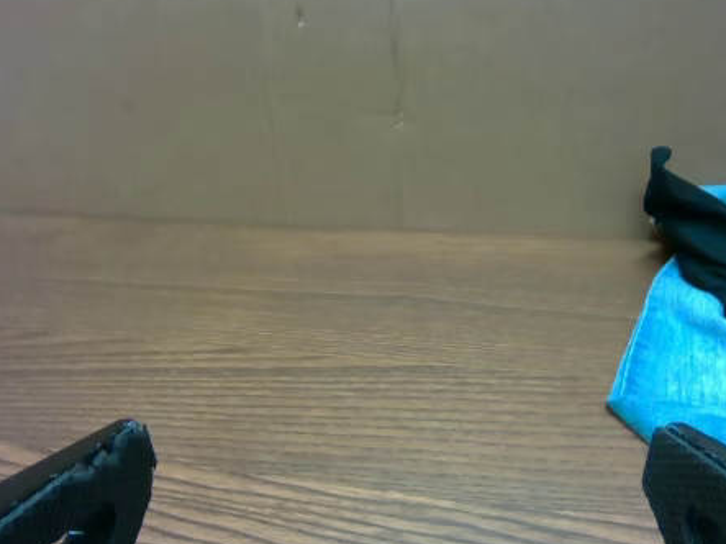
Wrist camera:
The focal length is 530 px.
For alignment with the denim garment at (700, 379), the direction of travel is right.
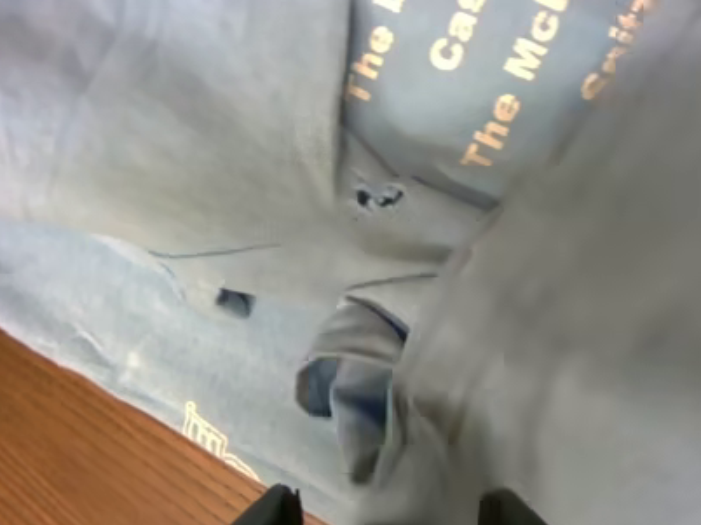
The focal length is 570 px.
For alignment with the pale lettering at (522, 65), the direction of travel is right.
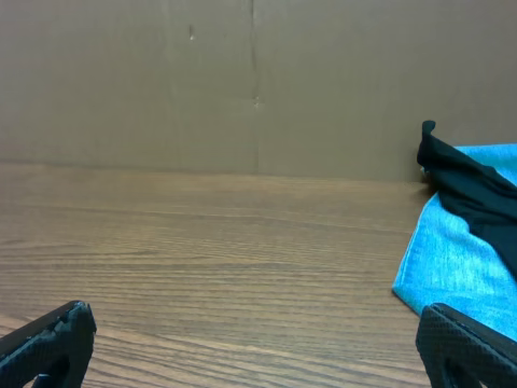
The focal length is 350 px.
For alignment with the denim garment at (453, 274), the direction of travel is right.
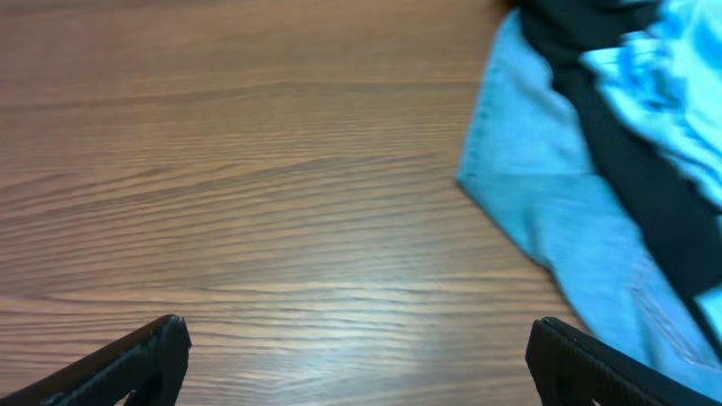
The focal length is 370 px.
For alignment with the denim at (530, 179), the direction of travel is right.
